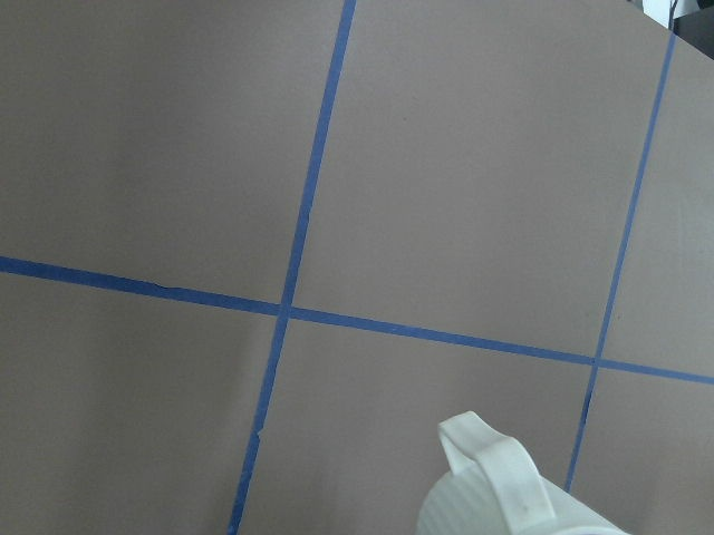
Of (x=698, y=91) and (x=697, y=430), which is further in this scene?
(x=697, y=430)

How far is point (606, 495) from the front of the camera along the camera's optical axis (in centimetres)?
64.5

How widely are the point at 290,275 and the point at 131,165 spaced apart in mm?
145

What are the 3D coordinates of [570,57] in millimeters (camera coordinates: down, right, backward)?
(-224, 223, -543)

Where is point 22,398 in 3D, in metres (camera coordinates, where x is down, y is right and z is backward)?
(0.087, -0.227, -0.351)

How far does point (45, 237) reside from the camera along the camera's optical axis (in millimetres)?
347

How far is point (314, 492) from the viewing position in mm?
458

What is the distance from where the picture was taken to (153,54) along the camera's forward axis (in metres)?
0.366

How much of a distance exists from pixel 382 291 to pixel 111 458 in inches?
9.92

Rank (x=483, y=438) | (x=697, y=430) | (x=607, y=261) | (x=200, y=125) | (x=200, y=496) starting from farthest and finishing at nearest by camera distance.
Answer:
(x=697, y=430) > (x=607, y=261) > (x=200, y=496) > (x=200, y=125) > (x=483, y=438)

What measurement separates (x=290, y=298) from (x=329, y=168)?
0.113 m

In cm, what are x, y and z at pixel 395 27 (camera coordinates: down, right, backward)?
(-21.0, 3.3, -44.8)

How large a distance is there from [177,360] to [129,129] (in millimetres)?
172

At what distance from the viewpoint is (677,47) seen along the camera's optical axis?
619mm

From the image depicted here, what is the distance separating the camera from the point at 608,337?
0.616 meters

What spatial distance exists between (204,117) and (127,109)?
0.052 meters

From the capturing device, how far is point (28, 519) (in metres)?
0.359

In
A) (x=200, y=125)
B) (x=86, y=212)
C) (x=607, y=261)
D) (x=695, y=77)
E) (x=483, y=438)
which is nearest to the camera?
(x=483, y=438)

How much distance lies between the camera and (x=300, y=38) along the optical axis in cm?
41.2

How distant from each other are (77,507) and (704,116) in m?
0.794

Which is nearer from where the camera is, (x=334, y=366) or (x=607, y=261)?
(x=334, y=366)

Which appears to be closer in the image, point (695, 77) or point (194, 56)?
point (194, 56)

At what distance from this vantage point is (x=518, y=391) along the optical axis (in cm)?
55.8
